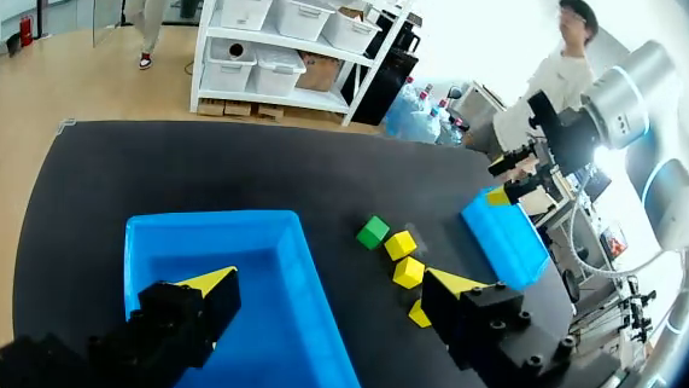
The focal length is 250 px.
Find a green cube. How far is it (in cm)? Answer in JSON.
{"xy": [373, 233], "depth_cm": 33.4}
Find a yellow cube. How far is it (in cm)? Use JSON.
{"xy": [408, 276], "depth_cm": 30.8}
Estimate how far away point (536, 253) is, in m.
0.443
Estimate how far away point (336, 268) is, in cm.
30.8
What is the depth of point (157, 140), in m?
0.316
